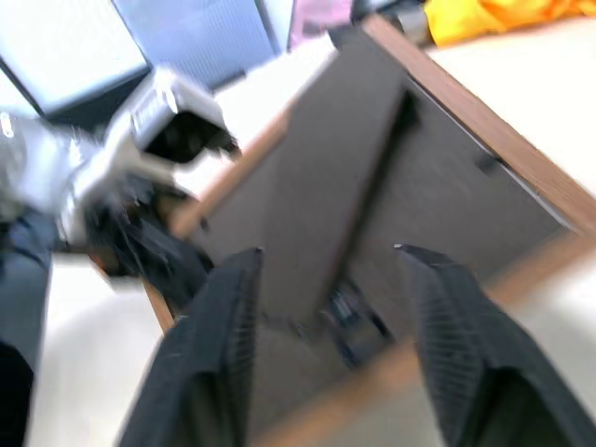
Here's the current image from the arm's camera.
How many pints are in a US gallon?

8 pints

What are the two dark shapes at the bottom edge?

The gripper's fingers

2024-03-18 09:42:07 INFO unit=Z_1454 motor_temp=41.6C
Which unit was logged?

Z_1454

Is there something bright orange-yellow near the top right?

Yes, there is.

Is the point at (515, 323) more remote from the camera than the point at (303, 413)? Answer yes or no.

No

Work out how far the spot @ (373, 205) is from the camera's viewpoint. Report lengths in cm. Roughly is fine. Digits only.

15

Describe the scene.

A blurry view looks down on a dark tray-like surface with a tan, wood-like border, sitting on a pale surface. Two dark gripper fingers reach in from the bottom, and a white and black device is at the left. Something bright orange-yellow and something pink are near the top.

